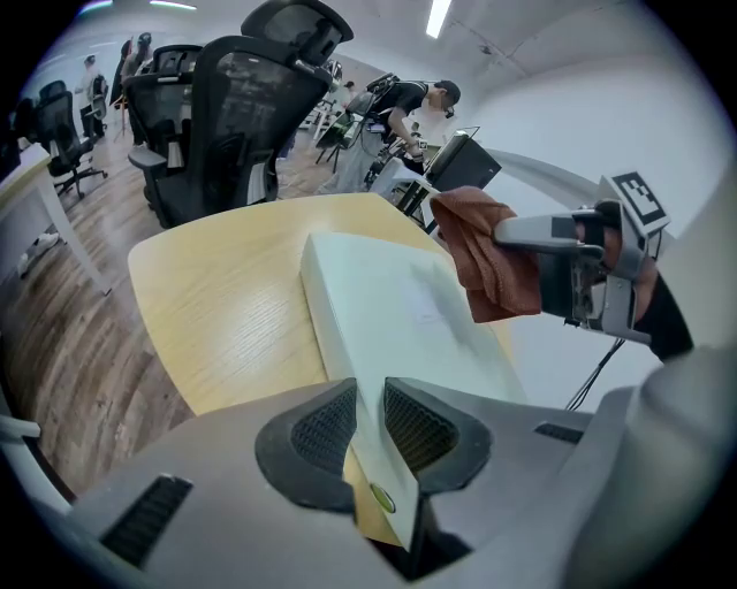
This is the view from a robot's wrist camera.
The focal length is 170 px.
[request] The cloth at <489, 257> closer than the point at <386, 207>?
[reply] yep
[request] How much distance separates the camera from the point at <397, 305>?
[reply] roughly 153 mm
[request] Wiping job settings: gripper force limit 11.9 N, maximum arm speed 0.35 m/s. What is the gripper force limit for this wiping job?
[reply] 11.9 N
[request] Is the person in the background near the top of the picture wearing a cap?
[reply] Yes, that person is wearing a dark cap.
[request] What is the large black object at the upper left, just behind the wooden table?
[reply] An office chair
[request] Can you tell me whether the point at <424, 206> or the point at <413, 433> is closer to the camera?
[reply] the point at <413, 433>
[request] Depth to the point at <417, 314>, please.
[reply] roughly 156 mm
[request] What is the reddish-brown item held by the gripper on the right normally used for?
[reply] It is normally used for wiping or drying surfaces.
